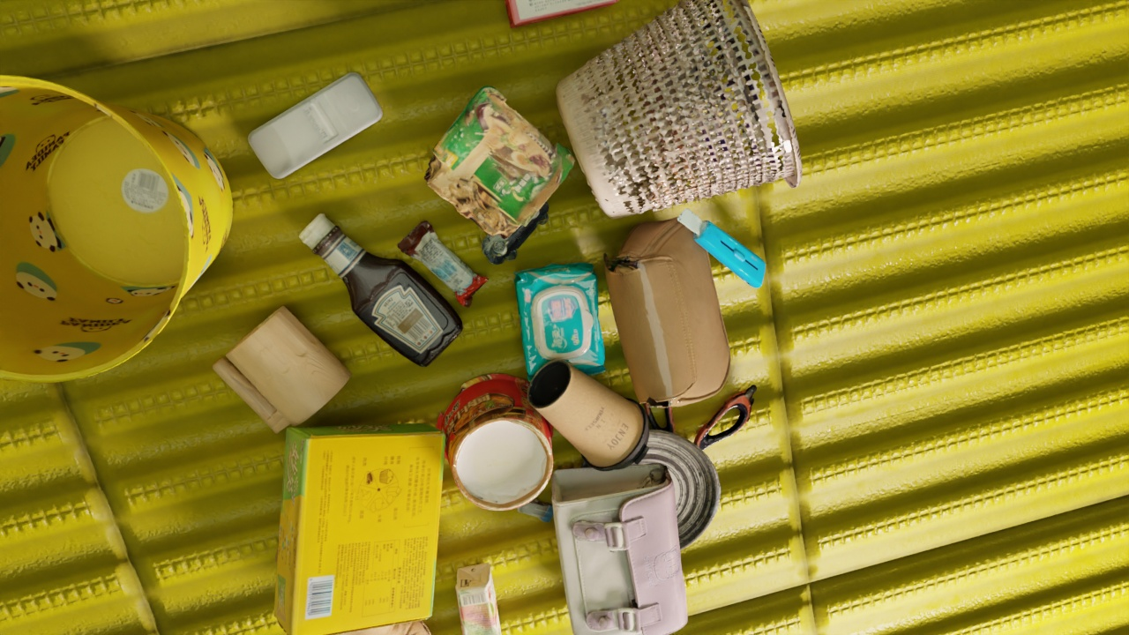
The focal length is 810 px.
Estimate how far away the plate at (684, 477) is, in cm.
99.1
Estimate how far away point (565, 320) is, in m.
0.889
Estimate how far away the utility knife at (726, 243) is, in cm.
89.0
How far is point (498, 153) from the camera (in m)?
0.781
